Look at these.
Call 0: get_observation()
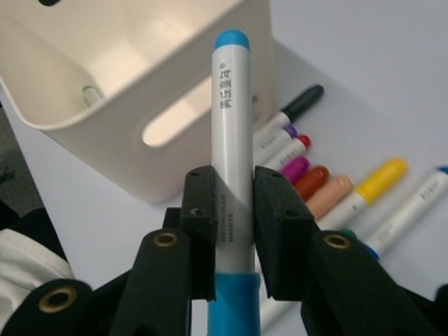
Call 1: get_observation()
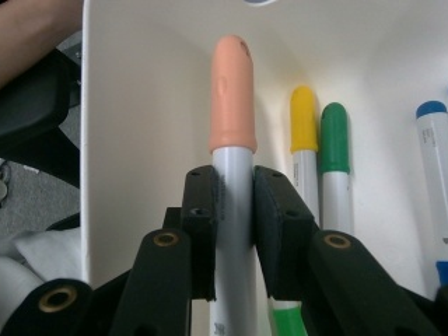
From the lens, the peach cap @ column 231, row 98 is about 103 mm away.
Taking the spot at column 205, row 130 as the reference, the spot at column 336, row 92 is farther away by 44 mm.
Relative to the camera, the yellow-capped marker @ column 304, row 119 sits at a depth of 196 mm.
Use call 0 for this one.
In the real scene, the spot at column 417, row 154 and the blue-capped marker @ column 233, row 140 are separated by 218 mm, point to point.
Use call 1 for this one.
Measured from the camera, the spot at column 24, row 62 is 263 mm away.
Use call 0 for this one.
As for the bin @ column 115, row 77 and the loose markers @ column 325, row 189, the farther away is the bin.
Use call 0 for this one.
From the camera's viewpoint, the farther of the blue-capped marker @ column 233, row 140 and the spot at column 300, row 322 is the spot at column 300, row 322.
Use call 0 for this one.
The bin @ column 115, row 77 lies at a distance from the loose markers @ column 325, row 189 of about 279 mm.
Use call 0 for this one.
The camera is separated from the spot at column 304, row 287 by 76 mm.
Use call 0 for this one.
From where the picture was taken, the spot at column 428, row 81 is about 281 mm away.
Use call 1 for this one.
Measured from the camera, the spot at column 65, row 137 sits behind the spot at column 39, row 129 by 106 mm.
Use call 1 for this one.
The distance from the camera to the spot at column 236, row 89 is 104 mm.
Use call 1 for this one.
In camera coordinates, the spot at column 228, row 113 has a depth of 102 mm.
